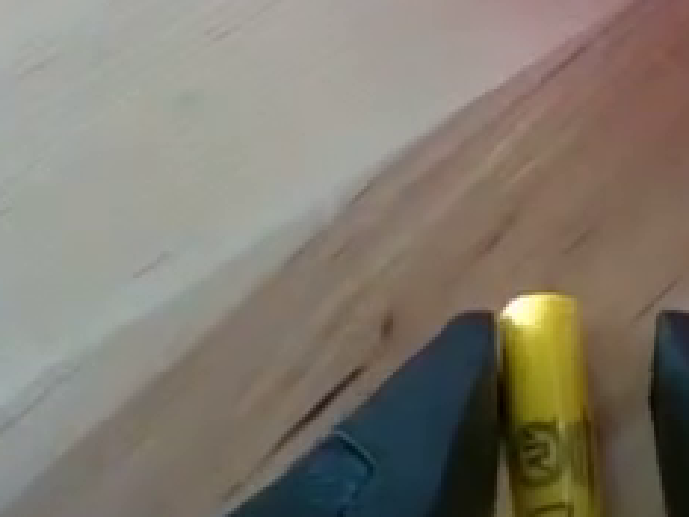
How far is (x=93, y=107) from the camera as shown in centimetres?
8.9

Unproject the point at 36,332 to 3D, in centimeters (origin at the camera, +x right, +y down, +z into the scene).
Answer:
(-2.5, 0.6, 8.5)

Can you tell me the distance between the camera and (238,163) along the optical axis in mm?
87

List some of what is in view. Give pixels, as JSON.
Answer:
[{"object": "yellow marker", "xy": [539, 462]}]

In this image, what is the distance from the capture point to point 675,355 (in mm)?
67

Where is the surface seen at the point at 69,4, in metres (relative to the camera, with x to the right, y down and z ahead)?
(-0.025, -0.024, 0.093)

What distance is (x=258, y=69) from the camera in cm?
8.9

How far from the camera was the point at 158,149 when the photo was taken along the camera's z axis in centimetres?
8.8

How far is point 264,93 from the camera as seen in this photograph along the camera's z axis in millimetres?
88

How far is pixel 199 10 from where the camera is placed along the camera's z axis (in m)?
0.091

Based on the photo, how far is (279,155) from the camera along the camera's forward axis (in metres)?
0.087
